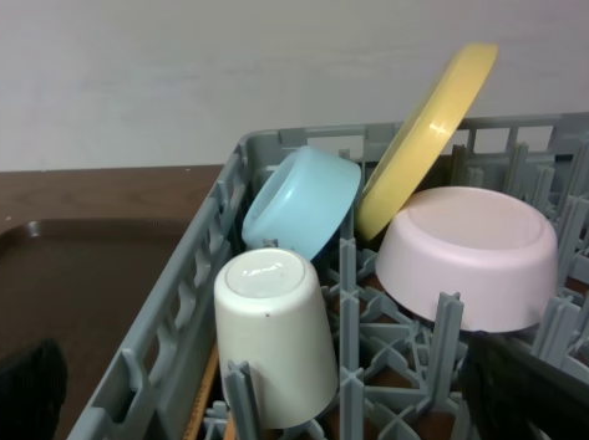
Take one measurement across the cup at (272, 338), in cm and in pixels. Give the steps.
Physical span ≈ 6.3 cm
Endpoints: (218, 348), (329, 328)
Span in pixels = √((329 - 218)² + (348 - 328)²) = 113 px
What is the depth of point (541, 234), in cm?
24.2
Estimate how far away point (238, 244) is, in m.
0.366
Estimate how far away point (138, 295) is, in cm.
38.6
